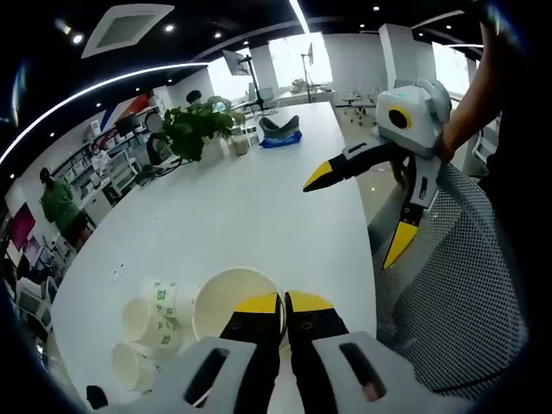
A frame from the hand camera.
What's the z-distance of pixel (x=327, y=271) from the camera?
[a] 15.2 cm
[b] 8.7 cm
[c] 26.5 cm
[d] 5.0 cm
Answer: c
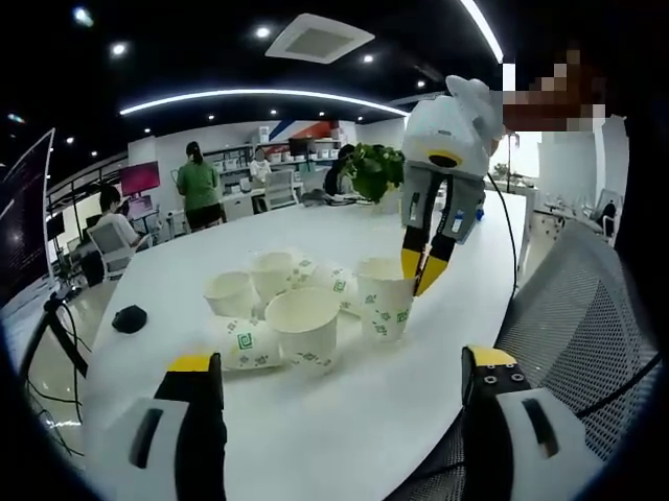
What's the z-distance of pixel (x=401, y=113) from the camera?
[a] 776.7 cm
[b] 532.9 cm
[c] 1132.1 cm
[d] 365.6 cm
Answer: b
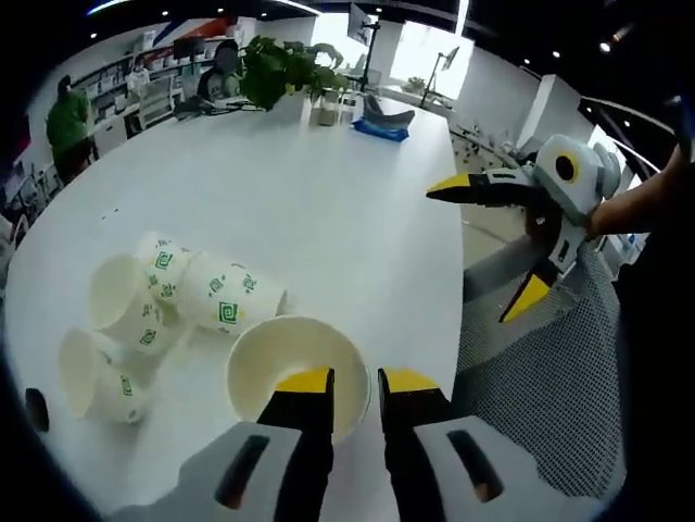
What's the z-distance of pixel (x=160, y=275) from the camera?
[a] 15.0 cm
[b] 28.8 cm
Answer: a
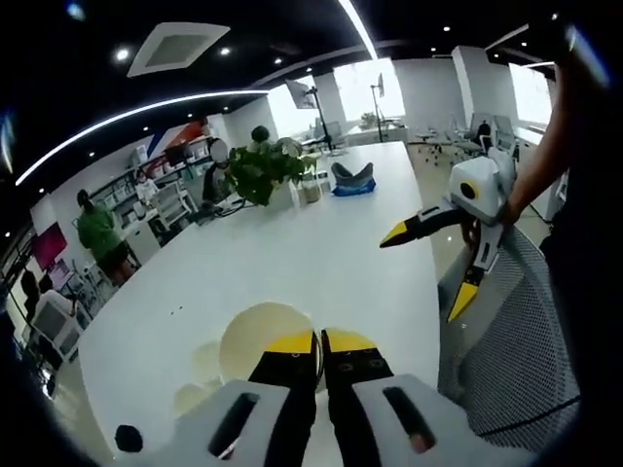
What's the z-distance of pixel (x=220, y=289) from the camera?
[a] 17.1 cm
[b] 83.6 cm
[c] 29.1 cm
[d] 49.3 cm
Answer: d
